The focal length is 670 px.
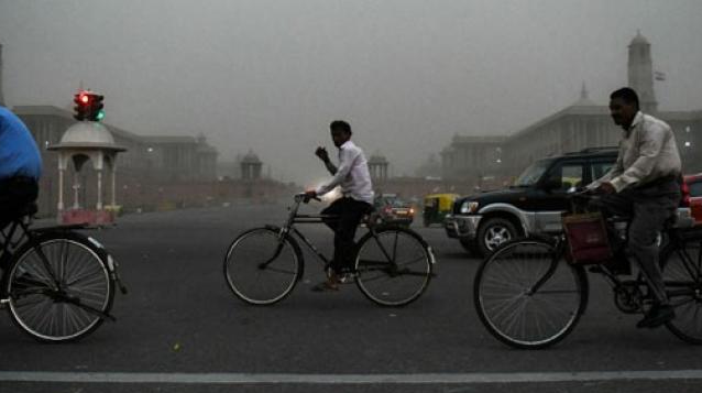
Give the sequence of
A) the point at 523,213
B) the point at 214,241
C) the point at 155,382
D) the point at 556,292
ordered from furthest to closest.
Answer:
the point at 214,241 → the point at 523,213 → the point at 556,292 → the point at 155,382

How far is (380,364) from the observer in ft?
14.4

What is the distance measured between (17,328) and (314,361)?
9.31 ft

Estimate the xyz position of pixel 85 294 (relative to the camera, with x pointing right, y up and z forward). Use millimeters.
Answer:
(-2046, -755, 5105)

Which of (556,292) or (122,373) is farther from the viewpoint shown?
(556,292)

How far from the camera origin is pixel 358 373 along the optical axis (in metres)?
4.16

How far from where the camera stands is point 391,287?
21.9ft

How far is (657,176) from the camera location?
491 centimetres

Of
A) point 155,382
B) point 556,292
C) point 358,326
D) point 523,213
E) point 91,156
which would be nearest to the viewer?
point 155,382

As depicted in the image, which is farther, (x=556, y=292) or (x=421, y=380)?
(x=556, y=292)

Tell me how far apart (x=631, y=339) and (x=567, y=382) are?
5.01 feet

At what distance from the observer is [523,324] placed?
194 inches

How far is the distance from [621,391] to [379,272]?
10.3 ft

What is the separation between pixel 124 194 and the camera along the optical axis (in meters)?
77.4

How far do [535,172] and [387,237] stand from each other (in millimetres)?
6624

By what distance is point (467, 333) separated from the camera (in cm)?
544

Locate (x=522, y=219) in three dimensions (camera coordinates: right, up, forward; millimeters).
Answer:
(2933, -397, 11760)

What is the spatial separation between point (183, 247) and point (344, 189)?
353 inches

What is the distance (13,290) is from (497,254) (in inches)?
140

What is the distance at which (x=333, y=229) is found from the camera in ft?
22.0

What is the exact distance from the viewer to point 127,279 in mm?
9041

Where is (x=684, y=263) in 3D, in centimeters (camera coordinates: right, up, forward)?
(243, -49, 505)

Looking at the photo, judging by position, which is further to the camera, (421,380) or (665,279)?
(665,279)
